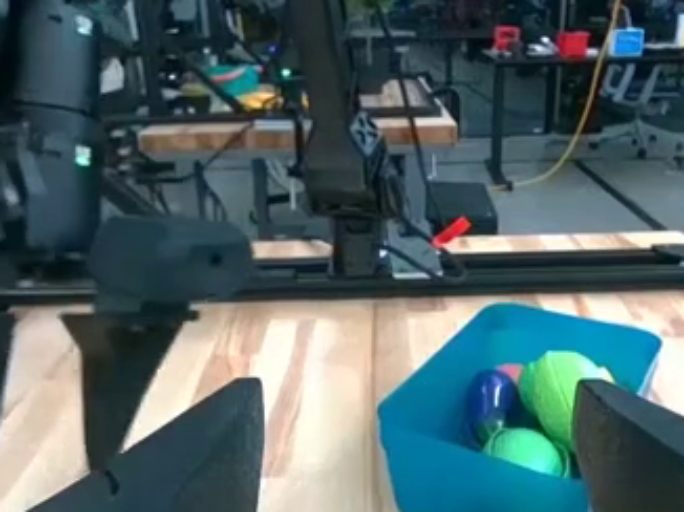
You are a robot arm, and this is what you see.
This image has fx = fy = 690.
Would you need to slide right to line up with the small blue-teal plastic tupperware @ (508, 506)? Yes
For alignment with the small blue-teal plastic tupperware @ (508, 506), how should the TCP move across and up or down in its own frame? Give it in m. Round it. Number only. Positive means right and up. (0.06, -0.17)
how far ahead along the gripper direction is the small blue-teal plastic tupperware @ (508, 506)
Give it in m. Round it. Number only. 0.19
